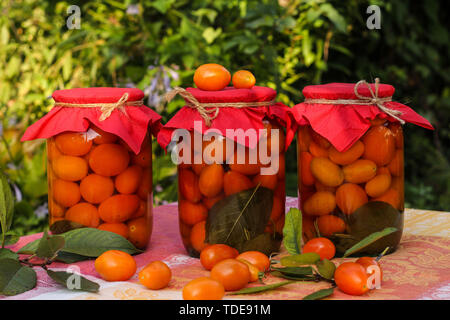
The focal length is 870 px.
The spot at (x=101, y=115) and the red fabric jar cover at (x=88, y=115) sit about 0.5 inches from each other.
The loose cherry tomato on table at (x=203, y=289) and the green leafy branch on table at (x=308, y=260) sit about 4.2 inches from each other.
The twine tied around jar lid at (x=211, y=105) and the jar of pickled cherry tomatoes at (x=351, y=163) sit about 5.8 inches from each other.
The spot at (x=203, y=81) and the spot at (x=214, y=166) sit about 3.5 inches from each other.
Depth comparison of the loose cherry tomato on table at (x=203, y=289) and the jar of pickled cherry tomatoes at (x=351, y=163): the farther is the jar of pickled cherry tomatoes.
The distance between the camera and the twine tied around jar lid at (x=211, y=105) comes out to 33.7 inches.
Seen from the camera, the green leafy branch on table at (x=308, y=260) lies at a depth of 30.9 inches.
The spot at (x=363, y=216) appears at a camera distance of 33.9 inches.
